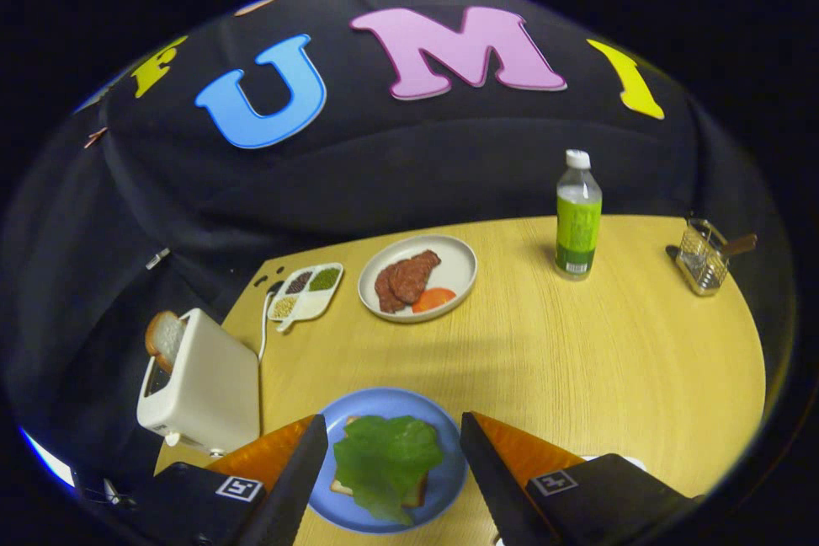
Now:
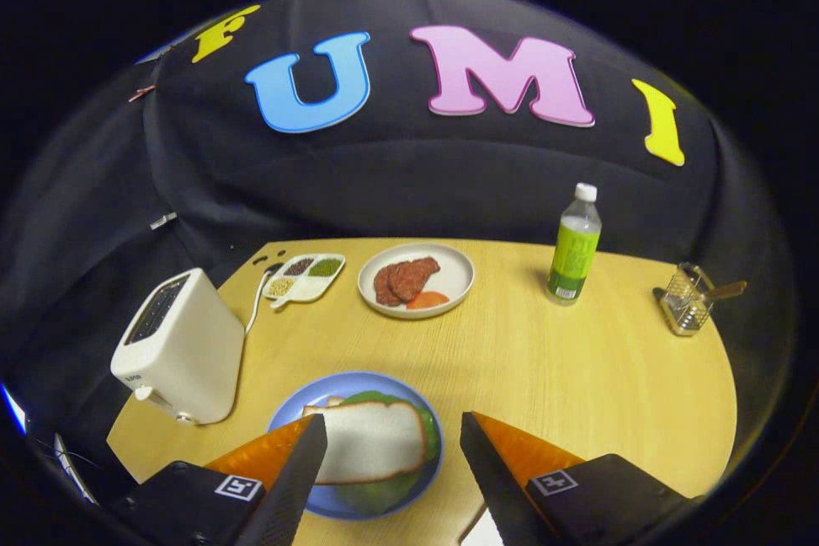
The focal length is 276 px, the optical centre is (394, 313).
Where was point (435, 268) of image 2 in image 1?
[436, 261]
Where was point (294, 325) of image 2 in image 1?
[303, 346]
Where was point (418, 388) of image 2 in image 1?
[435, 396]
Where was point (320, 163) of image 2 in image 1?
[295, 173]
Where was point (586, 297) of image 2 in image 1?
[598, 268]
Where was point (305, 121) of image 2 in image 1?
[269, 134]
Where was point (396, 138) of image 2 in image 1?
[364, 134]
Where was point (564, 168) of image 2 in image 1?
[547, 135]
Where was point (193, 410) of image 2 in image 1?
[223, 446]
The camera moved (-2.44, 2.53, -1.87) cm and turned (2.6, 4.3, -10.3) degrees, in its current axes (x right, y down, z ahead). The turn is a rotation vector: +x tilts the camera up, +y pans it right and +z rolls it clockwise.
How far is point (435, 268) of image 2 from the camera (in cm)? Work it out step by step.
In image 1: (436, 261)
Lens distortion: too large to triangulate
Depth ≈ 51.1 cm
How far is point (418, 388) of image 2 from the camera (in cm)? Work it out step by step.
In image 1: (435, 396)
Lens distortion: too large to triangulate
Depth ≈ 33.4 cm
